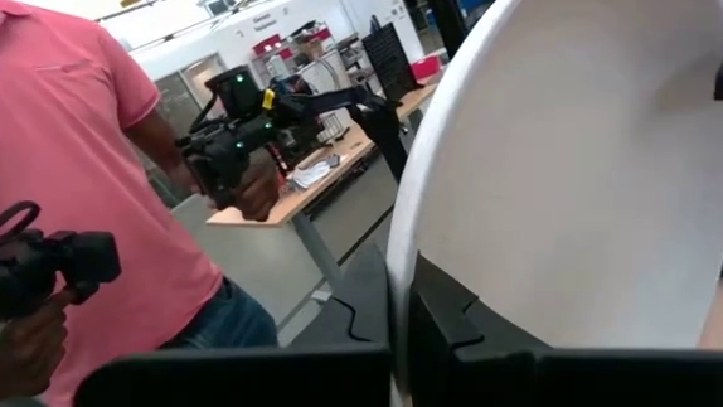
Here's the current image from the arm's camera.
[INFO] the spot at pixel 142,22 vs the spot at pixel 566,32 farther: The spot at pixel 142,22
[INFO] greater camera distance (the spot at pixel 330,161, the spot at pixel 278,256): The spot at pixel 278,256
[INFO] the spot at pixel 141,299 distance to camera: 649 mm
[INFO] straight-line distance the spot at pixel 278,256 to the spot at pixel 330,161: 1608 mm
